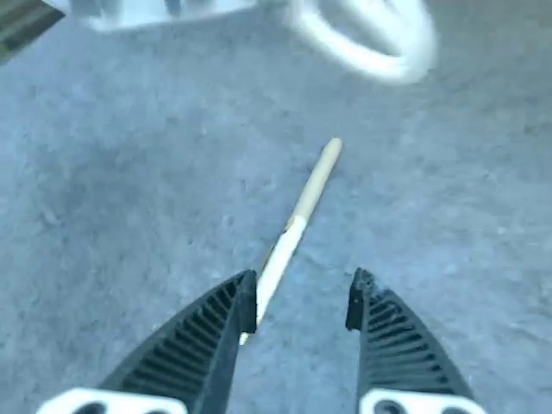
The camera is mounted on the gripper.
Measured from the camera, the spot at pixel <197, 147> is 29.5 cm away.
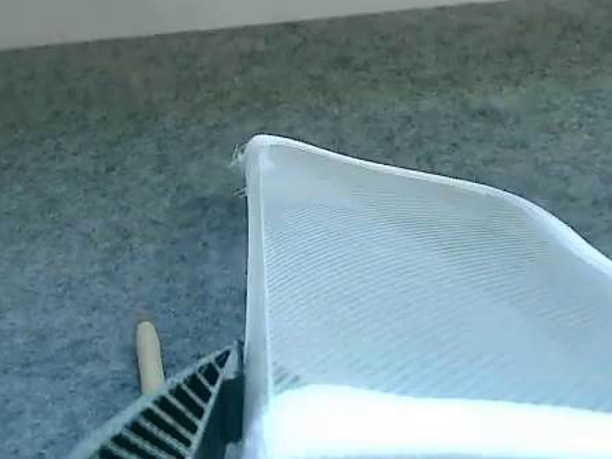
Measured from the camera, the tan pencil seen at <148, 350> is 27.7 cm away.
